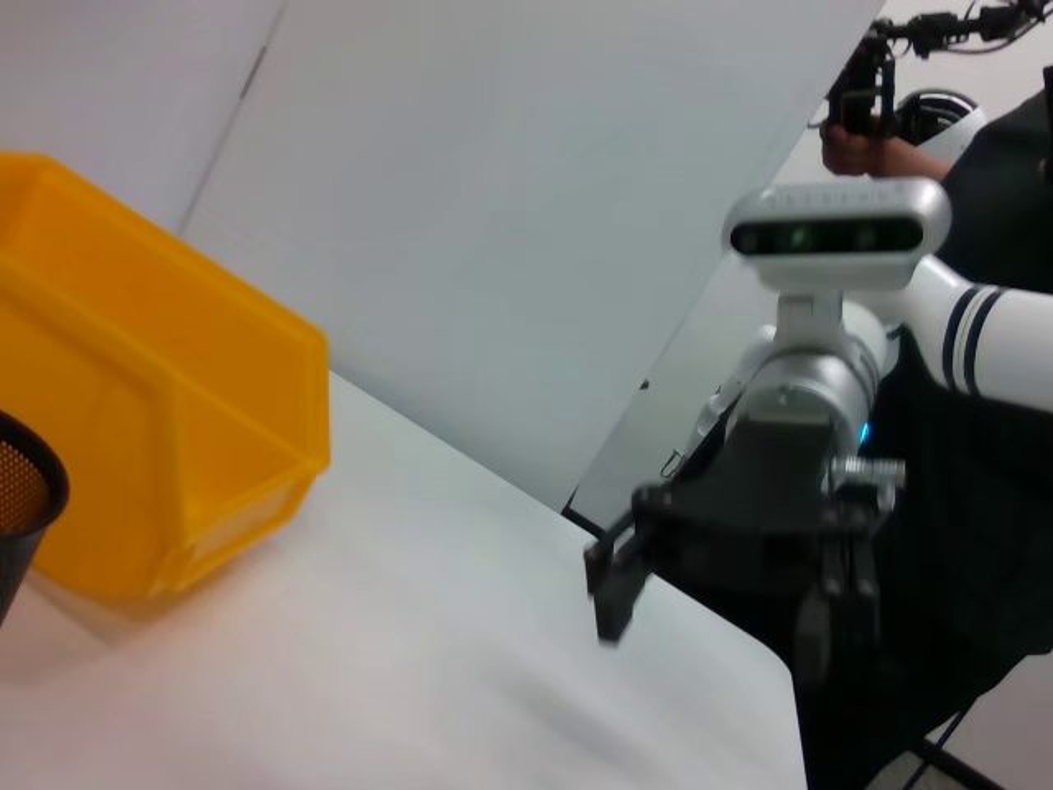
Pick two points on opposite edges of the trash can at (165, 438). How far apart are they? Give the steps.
Physical span ≈ 19.1 cm
Opposite edges: (165, 231), (165, 611)
Apparent span = 611 − 231 = 380 px
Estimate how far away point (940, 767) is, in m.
2.513
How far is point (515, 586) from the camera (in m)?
0.648
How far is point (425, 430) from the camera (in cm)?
84.8
